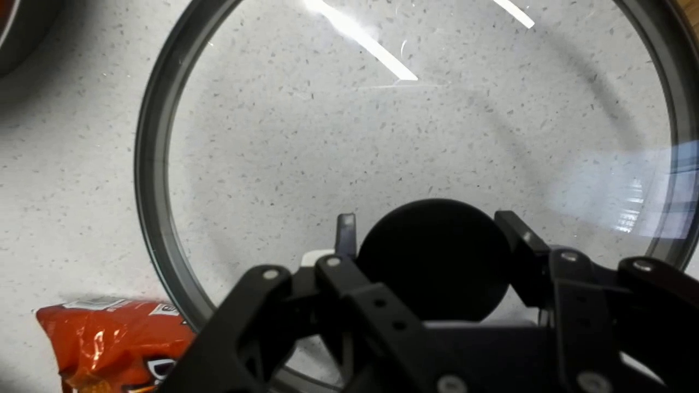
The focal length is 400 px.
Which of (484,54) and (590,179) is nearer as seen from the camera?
(484,54)

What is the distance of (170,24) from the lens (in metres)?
0.240

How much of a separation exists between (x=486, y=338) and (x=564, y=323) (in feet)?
0.054

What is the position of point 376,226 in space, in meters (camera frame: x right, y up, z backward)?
(0.009, -0.013, -0.148)

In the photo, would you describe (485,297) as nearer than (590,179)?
Yes

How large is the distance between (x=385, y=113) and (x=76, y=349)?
0.870 feet

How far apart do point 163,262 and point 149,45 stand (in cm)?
13.4

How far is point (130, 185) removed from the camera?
28.5cm

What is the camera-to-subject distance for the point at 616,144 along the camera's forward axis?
252mm

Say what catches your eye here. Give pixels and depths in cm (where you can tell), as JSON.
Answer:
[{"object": "round glass lid", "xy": [392, 147]}, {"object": "red packet", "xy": [114, 344], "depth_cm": 27.4}]

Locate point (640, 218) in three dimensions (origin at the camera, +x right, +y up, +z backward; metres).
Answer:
(0.195, -0.018, -0.270)

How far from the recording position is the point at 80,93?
26.1 cm

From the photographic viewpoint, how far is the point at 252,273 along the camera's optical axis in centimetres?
11.8

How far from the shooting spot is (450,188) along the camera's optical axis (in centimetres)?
27.1

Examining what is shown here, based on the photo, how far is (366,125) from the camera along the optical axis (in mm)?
257

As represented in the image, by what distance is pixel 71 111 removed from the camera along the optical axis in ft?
0.873

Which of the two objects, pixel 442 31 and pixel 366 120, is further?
pixel 366 120

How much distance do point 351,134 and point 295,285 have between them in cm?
15.6
